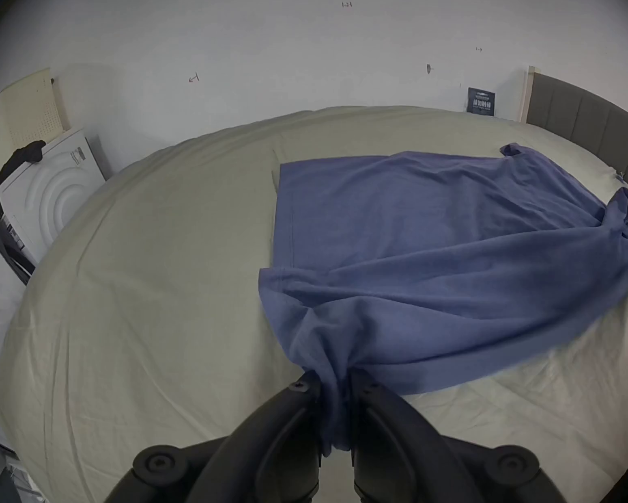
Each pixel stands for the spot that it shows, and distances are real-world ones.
Measured point to point, pixel x=362, y=257 and pixel x=249, y=325 are 4 inches apart.
The range from the camera to pixel x=362, y=257 is 8 inches.
Pixel x=500, y=363 is at a depth of 4 inches.
